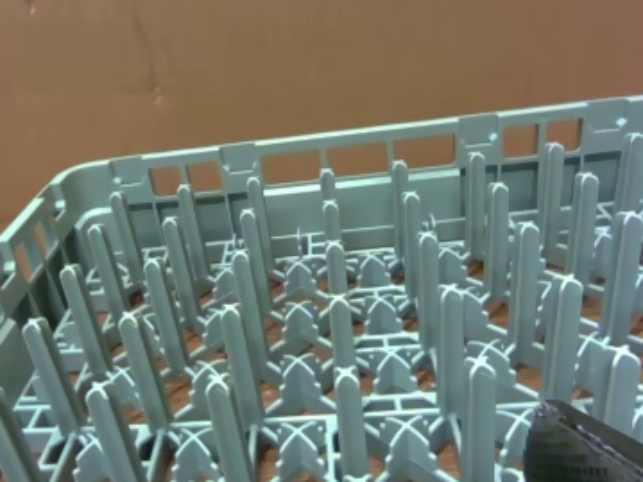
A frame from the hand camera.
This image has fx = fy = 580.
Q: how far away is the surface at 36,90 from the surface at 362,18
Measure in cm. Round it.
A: 33 cm
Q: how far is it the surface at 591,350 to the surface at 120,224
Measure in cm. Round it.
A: 33 cm
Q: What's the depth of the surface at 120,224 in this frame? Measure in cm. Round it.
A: 45 cm
